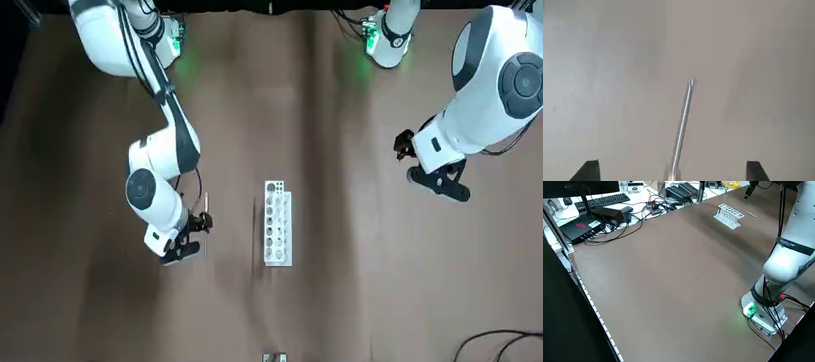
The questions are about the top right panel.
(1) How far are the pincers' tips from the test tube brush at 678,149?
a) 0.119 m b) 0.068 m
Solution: a) 0.119 m
